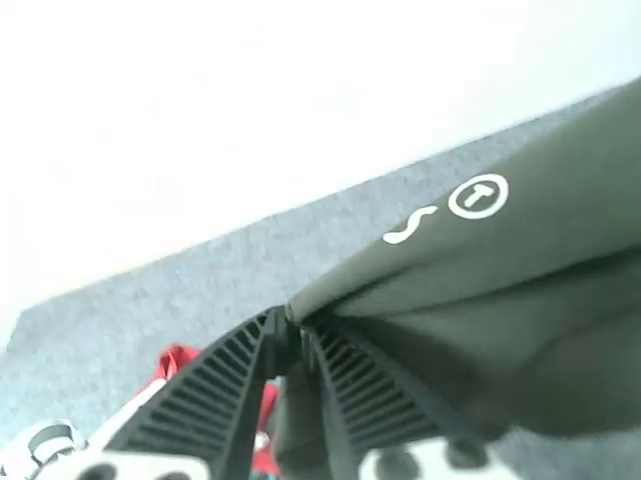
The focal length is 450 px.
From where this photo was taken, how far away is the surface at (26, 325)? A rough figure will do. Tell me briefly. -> Close to 60 centimeters.
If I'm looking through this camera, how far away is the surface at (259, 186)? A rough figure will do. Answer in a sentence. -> It's 56 centimeters away.
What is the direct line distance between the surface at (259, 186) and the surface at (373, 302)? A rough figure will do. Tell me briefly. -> approx 45 centimeters
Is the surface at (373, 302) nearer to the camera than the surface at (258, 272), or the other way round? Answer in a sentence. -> It's the surface at (373, 302).
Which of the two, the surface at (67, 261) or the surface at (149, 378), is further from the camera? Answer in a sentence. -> The surface at (67, 261) is more distant.
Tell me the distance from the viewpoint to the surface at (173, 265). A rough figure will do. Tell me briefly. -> Somewhere near 57 centimeters.
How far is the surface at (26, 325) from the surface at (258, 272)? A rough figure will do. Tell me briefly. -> ~34 centimeters
